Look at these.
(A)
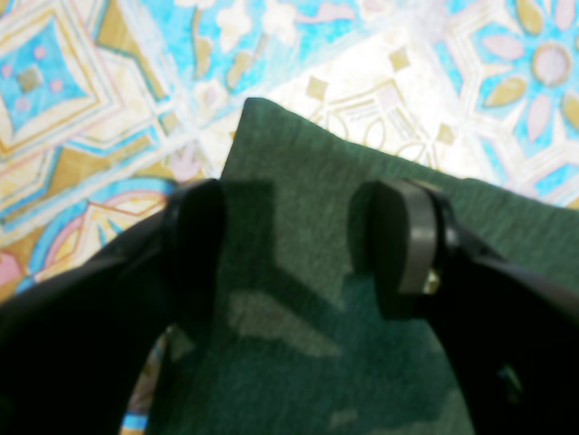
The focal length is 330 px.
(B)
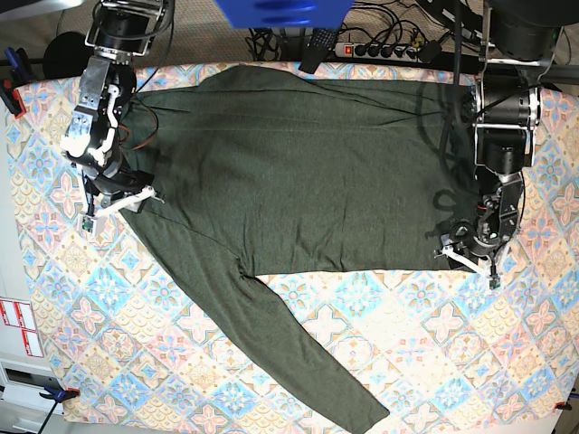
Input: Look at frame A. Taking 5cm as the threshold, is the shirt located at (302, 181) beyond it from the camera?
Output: yep
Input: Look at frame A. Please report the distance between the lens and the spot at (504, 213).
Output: Around 10.9cm.
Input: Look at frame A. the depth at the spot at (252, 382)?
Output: Estimated at 10.7cm.
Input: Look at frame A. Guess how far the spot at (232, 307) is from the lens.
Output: 10.8cm or so.
